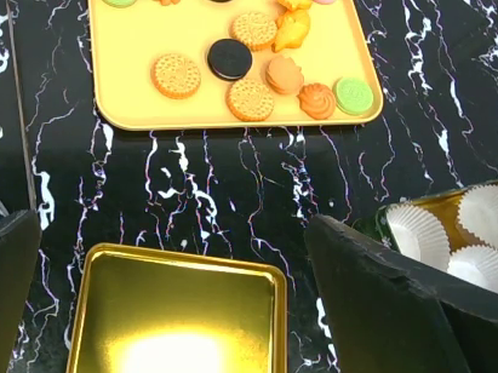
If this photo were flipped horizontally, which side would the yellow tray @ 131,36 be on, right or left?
Right
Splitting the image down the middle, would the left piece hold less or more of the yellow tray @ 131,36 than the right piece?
More
